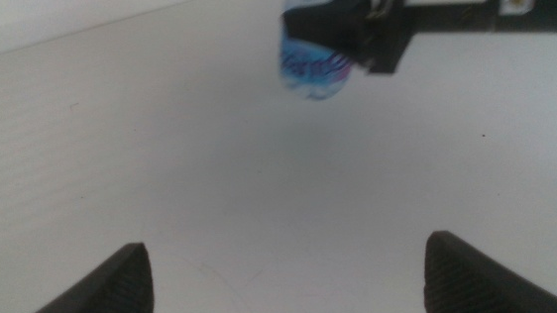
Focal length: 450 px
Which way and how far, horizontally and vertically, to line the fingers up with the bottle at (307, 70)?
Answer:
right 0.7 inches and up 0.4 inches
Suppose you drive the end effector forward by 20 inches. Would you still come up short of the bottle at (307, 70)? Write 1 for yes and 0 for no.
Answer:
0
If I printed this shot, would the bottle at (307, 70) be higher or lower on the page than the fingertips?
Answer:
higher
